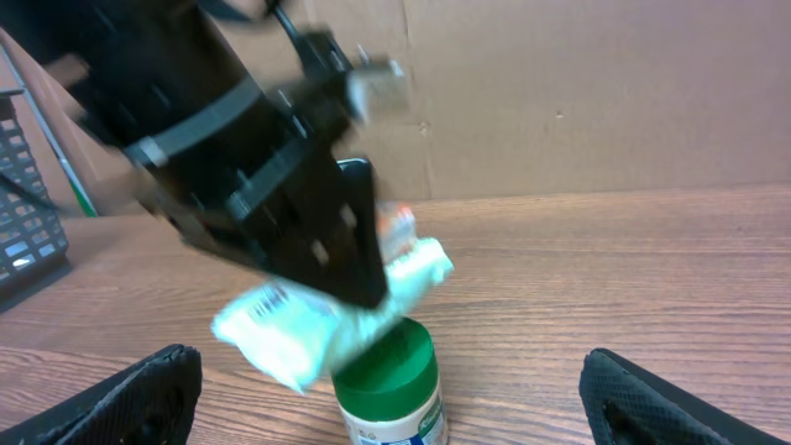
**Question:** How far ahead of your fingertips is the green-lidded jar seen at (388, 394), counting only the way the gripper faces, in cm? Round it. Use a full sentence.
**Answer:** Along where the gripper points, the separation between its tips and the green-lidded jar seen at (388, 394) is 9 cm.

